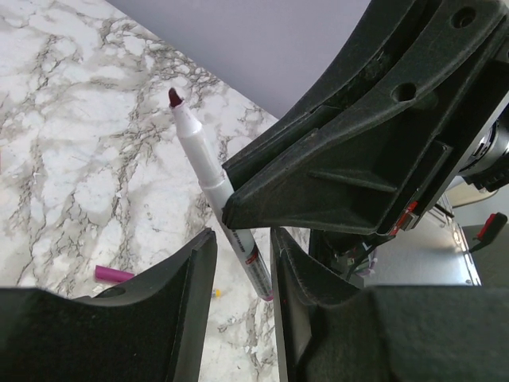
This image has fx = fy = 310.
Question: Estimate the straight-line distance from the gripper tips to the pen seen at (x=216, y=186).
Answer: 51 mm

